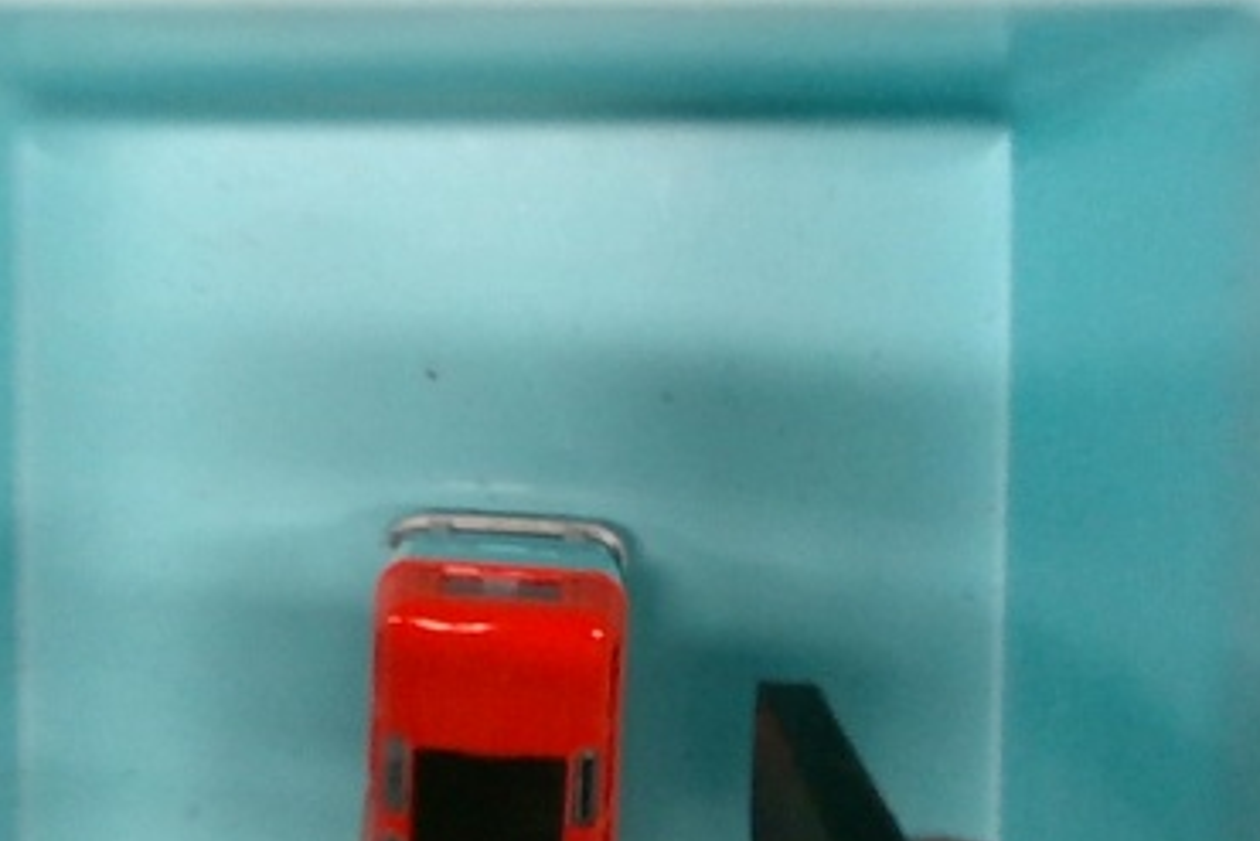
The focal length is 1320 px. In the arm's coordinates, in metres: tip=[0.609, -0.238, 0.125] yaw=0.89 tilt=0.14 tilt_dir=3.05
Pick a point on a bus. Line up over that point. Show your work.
Bus: at (492, 808)
Going straight down, the gripper lands at: (453, 507)
Offset right in the image ≈ 0.010 m
Offset up in the image ≈ -0.044 m
Image right, in the arm's axes = (cos(yaw), sin(yaw)) = (cos(0.89), sin(0.89)) = (0.629, 0.777)
Image up, in the arm's axes = (-sin(yaw), cos(yaw)) = (-0.777, 0.629)
Move = offset right * image right + offset up * image up = 0.010 * (0.629, 0.777) + (-0.044) * (-0.777, 0.629) = (0.040, -0.020) m
New position = tip + move = (0.609, -0.238) + (0.040, -0.020) = (0.649, -0.258) m
Length of the move = sqrt(0.040^2 + (-0.020)^2) = 0.045 m
Lined up to begin with (within 0.02 m)? 0.045 >= 0.02, so no
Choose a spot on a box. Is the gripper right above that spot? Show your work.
Box: at (492, 1)
Going straight down, the gripper lands at: (453, 507)
Offset right in the image ≈ 0.013 m
Offset up in the image ≈ 0.095 m
Image right, in the arm's axes = (cos(yaw), sin(yaw)) = (cos(0.89), sin(0.89)) = (0.629, 0.777)
Image up, in the arm's axes = (-sin(yaw), cos(yaw)) = (-0.777, 0.629)
Move = offset right * image right + offset up * image up = 0.013 * (0.629, 0.777) + 0.095 * (-0.777, 0.629) = (-0.066, 0.070) m
New position = tip + move = (0.609, -0.238) + (-0.066, 0.070) = (0.543, -0.168) m
Length of the move = sqrt((-0.066)^2 + 0.070^2) = 0.096 m
Lined up (within 0.02 m)? 0.096 >= 0.02, so no
